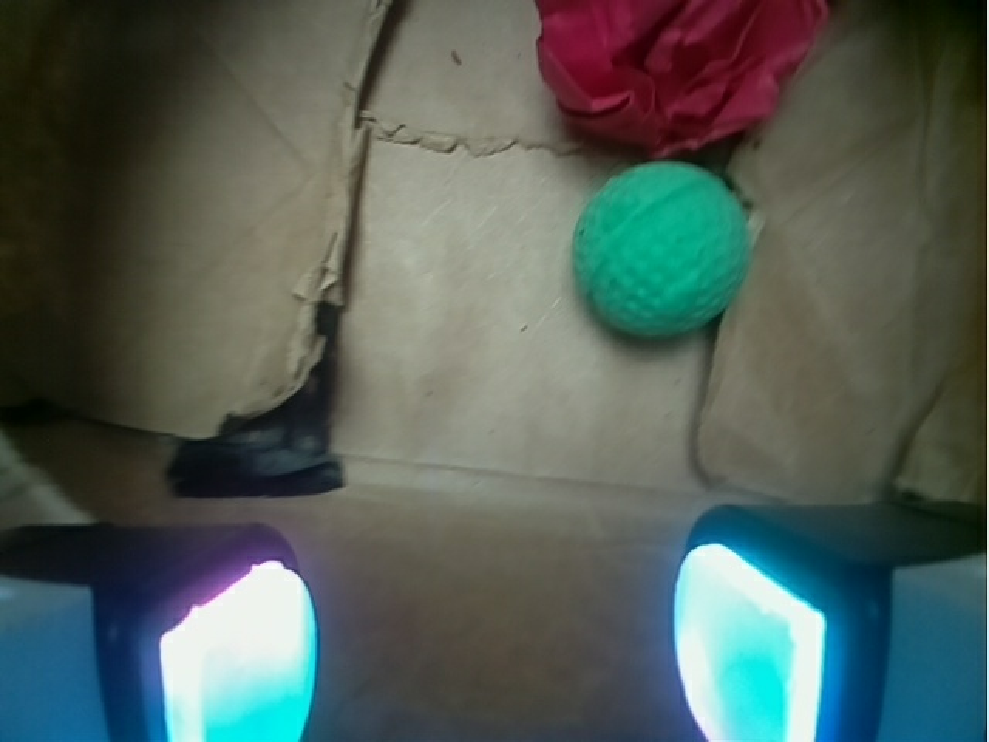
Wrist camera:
Prompt: Estimate the green ball's real width, not how big it looks in the image.
Response: Looks like 3.7 centimetres.

Prompt: How much distance separates the camera from the green ball?
Response: Maybe 10.0 centimetres.

